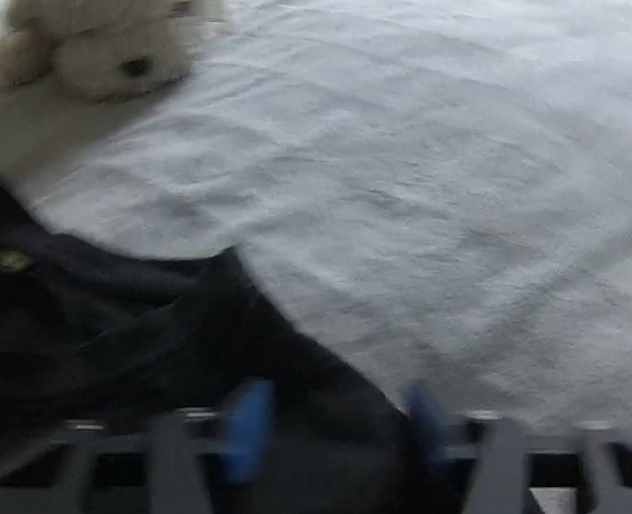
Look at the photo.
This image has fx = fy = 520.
The surface at column 61, row 221 is more remote from the camera than the surface at column 383, row 477 by 116 millimeters.
A string stretched from the surface at column 383, row 477 to the surface at column 252, row 81 would measure 264 millimeters.
Looking through the camera, the surface at column 327, row 341 is about 180 millimeters away.
From the lens, the surface at column 488, row 146 is about 252 millimeters away.
The direct distance between the surface at column 327, row 341 and the surface at column 204, row 243 works out to 73 millimeters.
